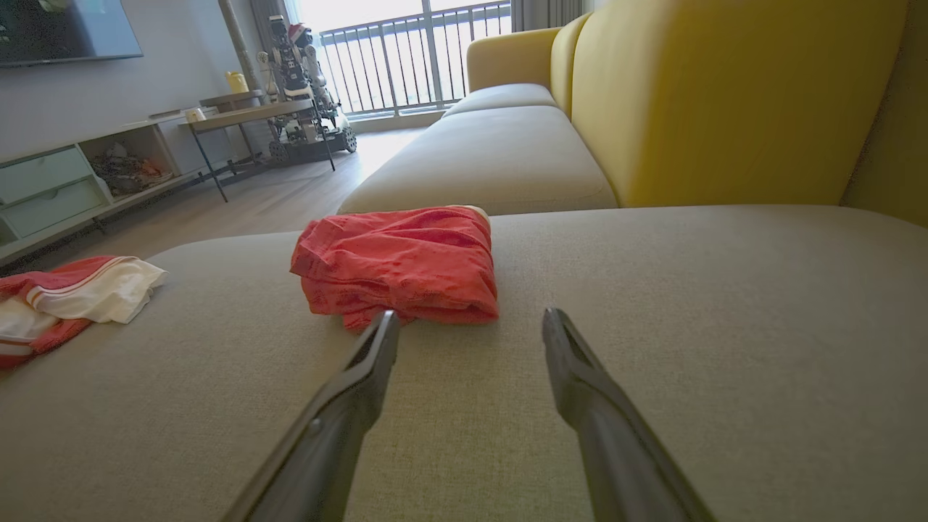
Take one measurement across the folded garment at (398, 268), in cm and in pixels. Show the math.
True size: about 14.7 cm
Opposite edges: (300, 276), (492, 262)
Size in the image = sqrt((492 - 300)^2 + (276 - 262)^2) = 193 px
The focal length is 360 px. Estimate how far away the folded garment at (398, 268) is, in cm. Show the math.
Depth = focal length * true size / size in the image = 360 * 14.7 / 193 = 27.4 cm
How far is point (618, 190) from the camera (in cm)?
69.4
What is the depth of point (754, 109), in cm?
49.1
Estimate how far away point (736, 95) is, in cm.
49.0
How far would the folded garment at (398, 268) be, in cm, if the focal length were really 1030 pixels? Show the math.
Depth = focal length * true size / size in the image = 1030 * 14.7 / 193 = 78.5 cm
